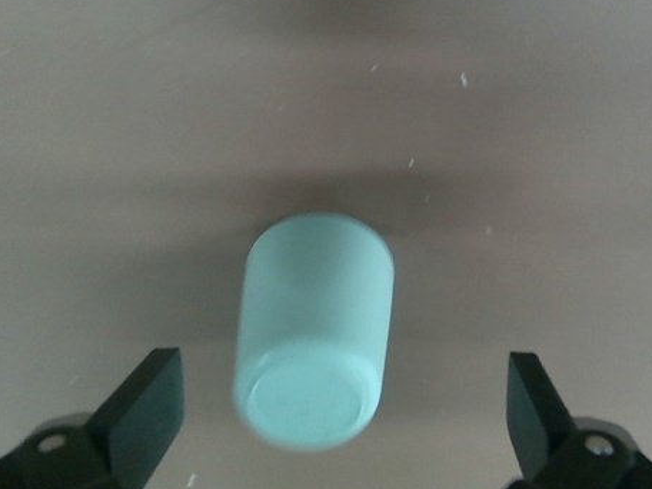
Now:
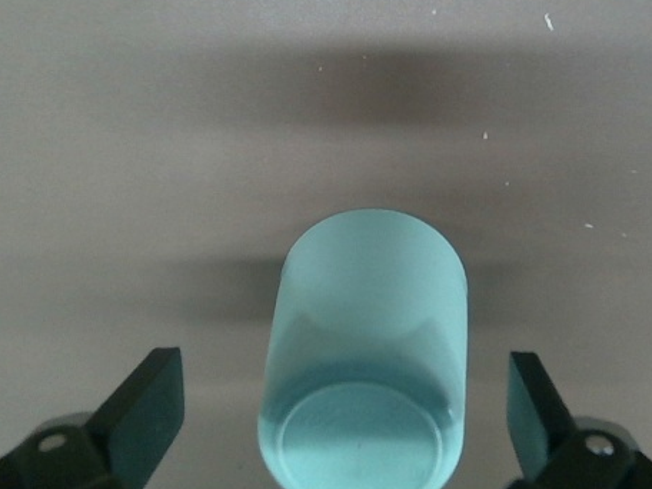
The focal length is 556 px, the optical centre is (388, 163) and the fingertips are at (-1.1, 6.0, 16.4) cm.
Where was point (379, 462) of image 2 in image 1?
[322, 410]
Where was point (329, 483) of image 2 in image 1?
[287, 422]
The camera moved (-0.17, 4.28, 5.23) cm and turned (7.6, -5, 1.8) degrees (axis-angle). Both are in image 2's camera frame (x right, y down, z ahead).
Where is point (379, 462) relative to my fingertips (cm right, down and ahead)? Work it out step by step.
In image 1: (322, 410)
Lens distortion: small
With the camera's turn undone = (322, 410) rotated by (-7.6, 5, -1.8) degrees = (377, 504)
Disparity in y = 504 - 462 = 42 px
Pixels from centre = 504 - 163 = 341 px
Depth = (focal length * move down - pixels from centre * move ahead) / disparity = (556 * 4.28 - 341 * 5.23) / 42 = (2379.68 - 1783.43) / 42 = 596.25 / 42 = 14.2 cm
Right of the camera = (x - centre x) * depth / focal length = (379 - 388) * 14.2 / 556 = -0.2 cm
Down from the camera = (y - centre y) * depth / focal length = (462 - 163) * 14.2 / 556 = 7.6 cm
From the fingertips = (right, down, depth) - fingertips = (-0.2, 7.6, 14.2) - (-1.1, 6.0, 16.4) = (0.9, 1.6, -2.2) cm
Between the fingers? maybe
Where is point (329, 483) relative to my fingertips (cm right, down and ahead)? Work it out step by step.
In image 1: (287, 422)
Lens distortion: small
With the camera's turn undone = (287, 422) rotated by (-7.6, 5, -1.8) degrees = (341, 517)
Disparity in y = 517 - 483 = 34 px
Pixels from centre = 517 - 163 = 354 px
Depth = (focal length * move down - pixels from centre * move ahead) / disparity = (556 * 4.28 - 354 * 5.23) / 34 = (2379.68 - 1851.42) / 34 = 528.26 / 34 = 15.5 cm
Right of the camera = (x - centre x) * depth / focal length = (329 - 388) * 15.5 / 556 = -1.6 cm
Down from the camera = (y - centre y) * depth / focal length = (483 - 163) * 15.5 / 556 = 8.9 cm
From the fingertips = (right, down, depth) - fingertips = (-1.6, 8.9, 15.5) - (-1.1, 6.0, 16.4) = (-0.5, 2.9, -0.9) cm
Between the fingers? no
